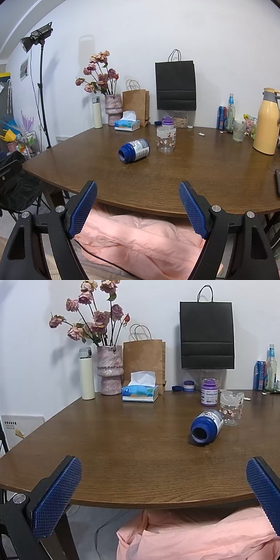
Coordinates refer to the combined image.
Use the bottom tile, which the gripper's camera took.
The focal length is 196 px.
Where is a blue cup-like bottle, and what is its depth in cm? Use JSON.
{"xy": [206, 427], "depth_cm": 41.1}
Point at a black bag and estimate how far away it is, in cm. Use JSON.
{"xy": [206, 338], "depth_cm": 85.5}
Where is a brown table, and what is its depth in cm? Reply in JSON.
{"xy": [117, 452], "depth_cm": 40.4}
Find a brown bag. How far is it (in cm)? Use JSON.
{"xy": [144, 360], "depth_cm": 92.8}
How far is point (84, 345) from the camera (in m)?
0.96
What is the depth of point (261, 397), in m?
0.85
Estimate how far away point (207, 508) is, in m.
0.37
